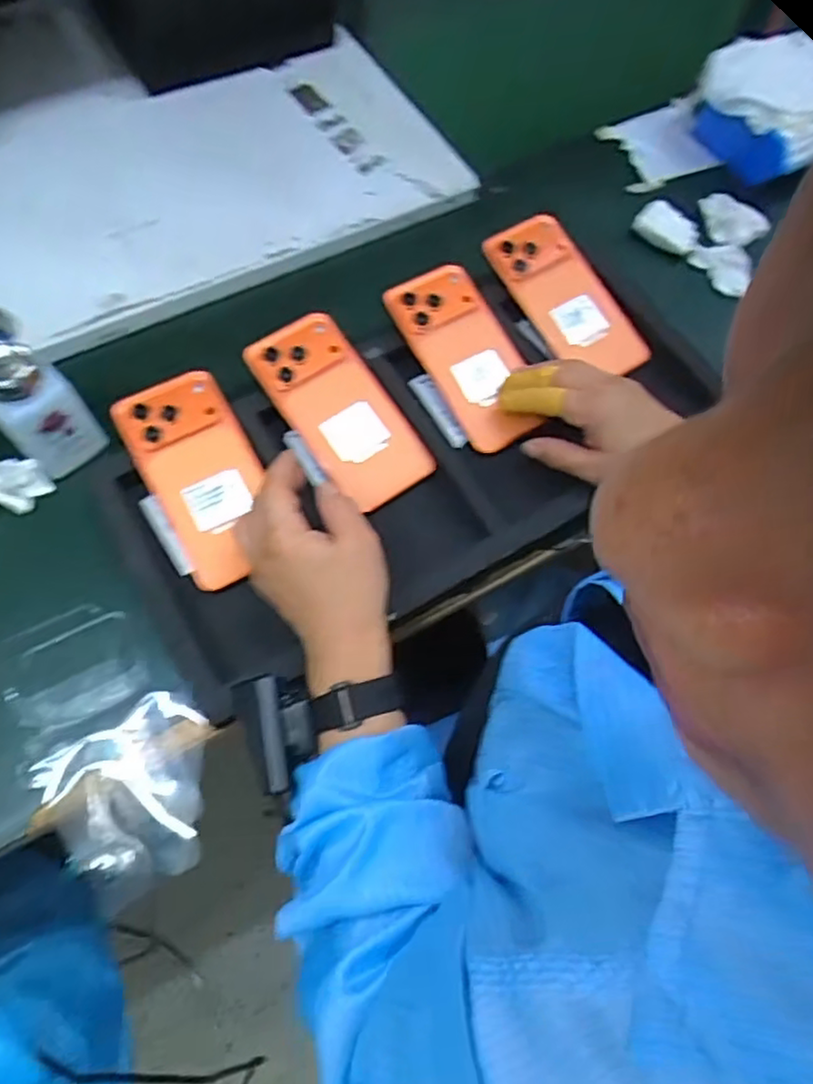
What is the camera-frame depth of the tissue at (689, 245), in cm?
67.1
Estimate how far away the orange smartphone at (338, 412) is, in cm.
53.6
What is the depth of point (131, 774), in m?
0.43
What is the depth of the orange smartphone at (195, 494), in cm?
50.7
